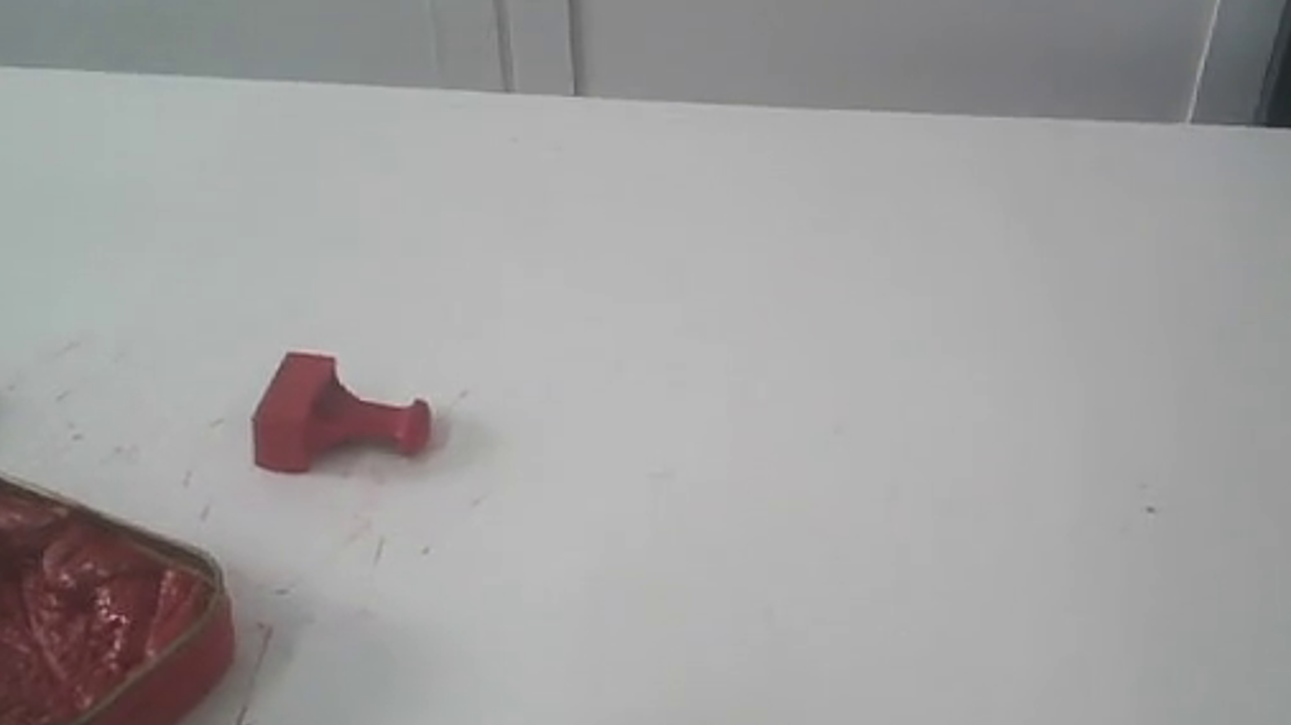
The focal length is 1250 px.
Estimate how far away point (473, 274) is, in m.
0.539
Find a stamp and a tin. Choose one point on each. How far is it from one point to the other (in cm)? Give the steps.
Stamp: pixel (332, 414), depth: about 43.2 cm
Tin: pixel (52, 639), depth: about 34.2 cm
Gap across the image: about 8.1 cm
Depth gap = 43.2 - 34.2 = 9.0 cm
Total distance = sqrt(gap across the image^2 + depth gap^2) = sqrt(8.1^2 + 9.0^2) = 12.1 cm
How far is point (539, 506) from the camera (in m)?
0.412
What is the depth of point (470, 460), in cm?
43.2
